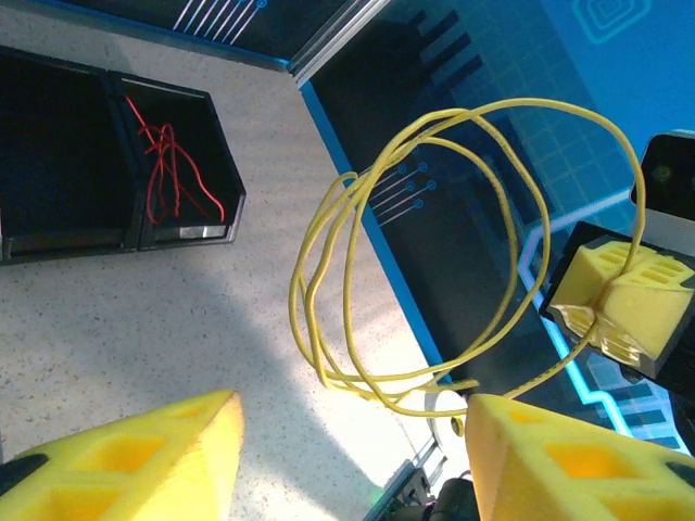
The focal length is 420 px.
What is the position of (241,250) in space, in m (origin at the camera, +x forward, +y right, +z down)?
(0.560, -0.140, -0.013)

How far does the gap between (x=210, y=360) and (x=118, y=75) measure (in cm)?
31.4

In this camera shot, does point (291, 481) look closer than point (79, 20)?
Yes

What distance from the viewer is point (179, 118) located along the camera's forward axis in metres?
0.517

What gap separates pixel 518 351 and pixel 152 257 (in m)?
0.609

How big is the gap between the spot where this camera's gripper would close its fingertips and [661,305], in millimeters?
158

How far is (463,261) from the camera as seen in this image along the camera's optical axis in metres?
0.767

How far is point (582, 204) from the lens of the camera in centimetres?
64.1

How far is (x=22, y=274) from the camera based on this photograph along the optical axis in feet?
1.213

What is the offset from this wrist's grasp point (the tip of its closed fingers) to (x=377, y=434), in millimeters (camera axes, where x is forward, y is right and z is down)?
(514, 42, 218)

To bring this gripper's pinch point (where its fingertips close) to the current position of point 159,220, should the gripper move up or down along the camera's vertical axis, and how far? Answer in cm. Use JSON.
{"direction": "up", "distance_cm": 7.7}

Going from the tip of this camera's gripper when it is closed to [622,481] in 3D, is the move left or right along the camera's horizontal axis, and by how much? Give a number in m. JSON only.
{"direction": "right", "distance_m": 0.038}

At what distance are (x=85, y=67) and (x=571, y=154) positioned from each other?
0.637m

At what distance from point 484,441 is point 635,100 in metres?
0.670

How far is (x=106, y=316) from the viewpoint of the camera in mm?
407

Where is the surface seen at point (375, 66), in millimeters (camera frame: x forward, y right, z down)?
(789, 52, -362)

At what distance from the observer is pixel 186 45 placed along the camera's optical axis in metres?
0.647

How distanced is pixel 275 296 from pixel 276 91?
0.403m

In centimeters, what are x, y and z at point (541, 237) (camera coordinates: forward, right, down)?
(68.4, 31.5, -3.7)

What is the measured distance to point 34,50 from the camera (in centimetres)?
45.8

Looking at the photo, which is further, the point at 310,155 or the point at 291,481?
the point at 310,155

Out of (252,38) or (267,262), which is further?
(252,38)

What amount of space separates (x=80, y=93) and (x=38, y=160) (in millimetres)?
79

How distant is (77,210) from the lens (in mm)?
423

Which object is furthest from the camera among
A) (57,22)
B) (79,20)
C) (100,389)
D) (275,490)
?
(79,20)

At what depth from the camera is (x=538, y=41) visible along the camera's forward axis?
2.069ft

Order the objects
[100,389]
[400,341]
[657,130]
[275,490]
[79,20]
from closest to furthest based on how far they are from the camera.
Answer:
[100,389] → [275,490] → [79,20] → [657,130] → [400,341]
